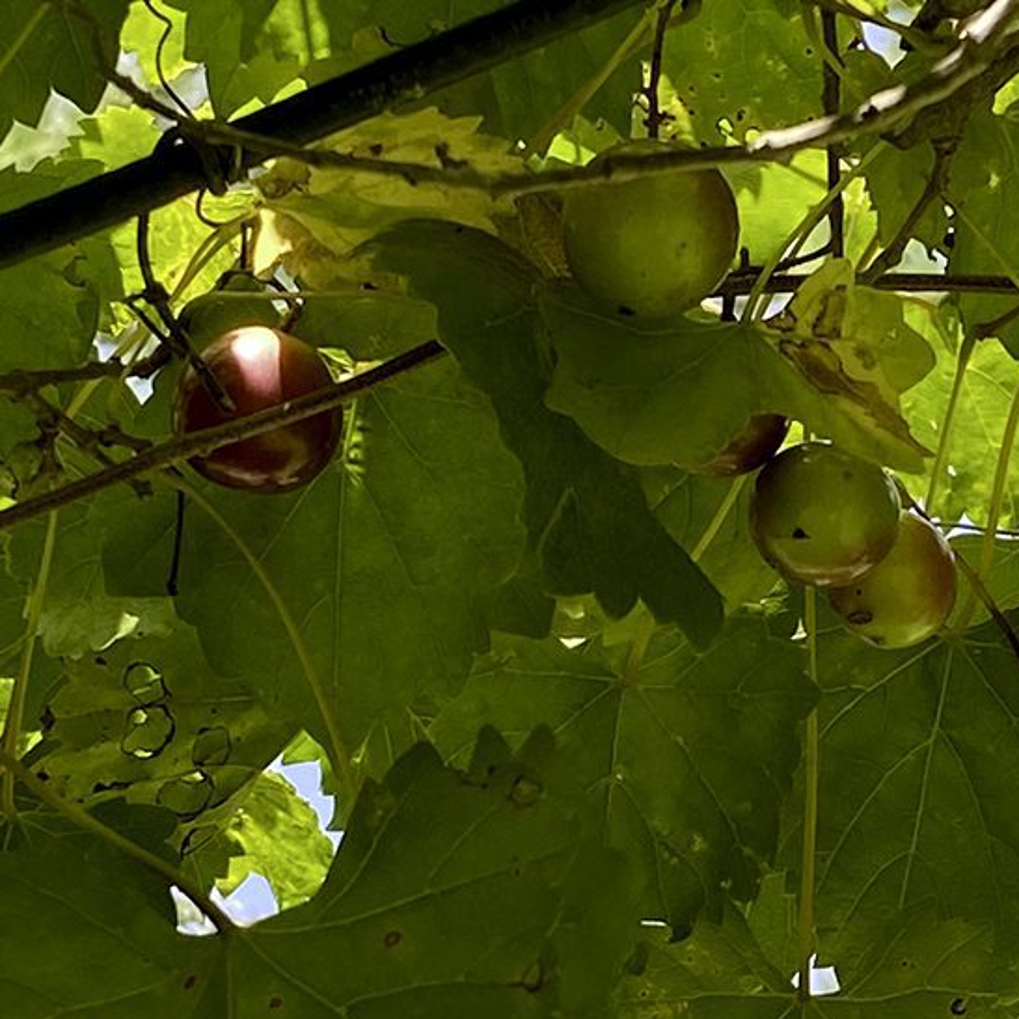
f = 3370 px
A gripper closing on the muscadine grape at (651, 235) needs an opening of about 2.4 cm.
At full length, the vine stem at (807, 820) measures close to 6.7 cm.
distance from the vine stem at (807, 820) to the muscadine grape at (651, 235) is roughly 12.1 cm
